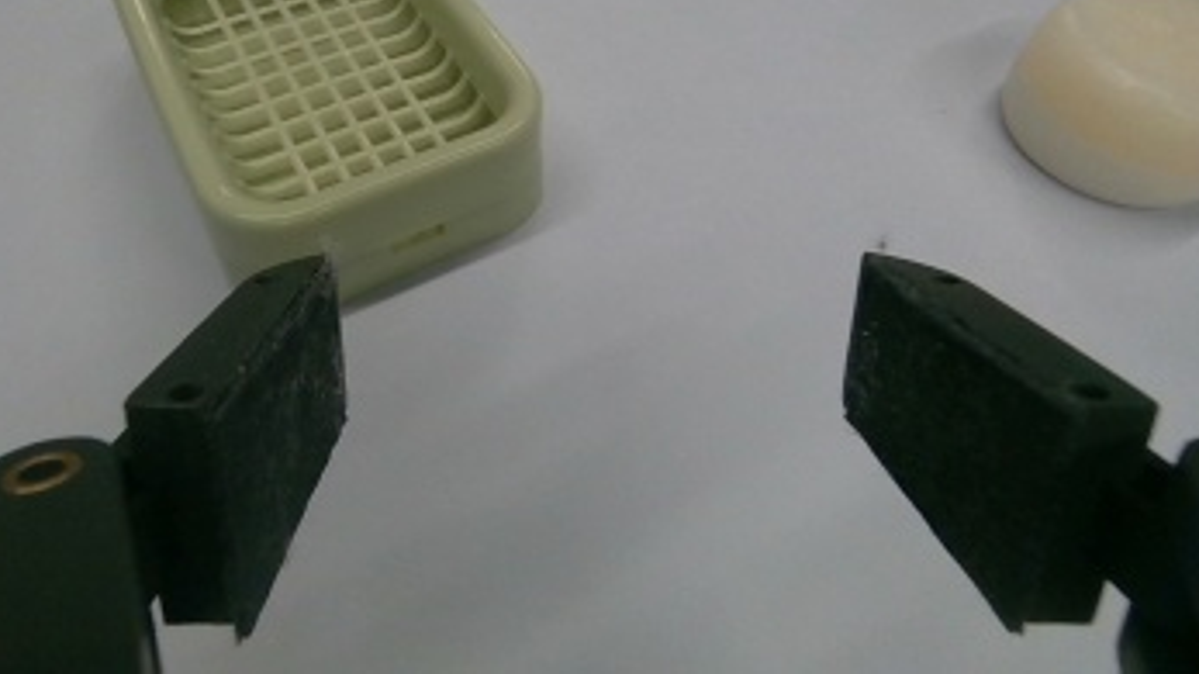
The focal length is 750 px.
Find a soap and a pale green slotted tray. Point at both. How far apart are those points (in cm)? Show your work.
Soap: pixel (1124, 91), depth ≈ 19.2 cm
Pale green slotted tray: pixel (343, 84), depth ≈ 20.5 cm
Difference across the image ≈ 20.4 cm
Depth difference = 20.5 - 19.2 = 1.3 cm
Straight-line distance = √(difference across the image² + depth difference²) = √(20.4² + 1.3²) = 20.4 cm
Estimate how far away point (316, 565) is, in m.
0.147
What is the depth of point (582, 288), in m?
0.188
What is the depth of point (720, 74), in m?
0.237
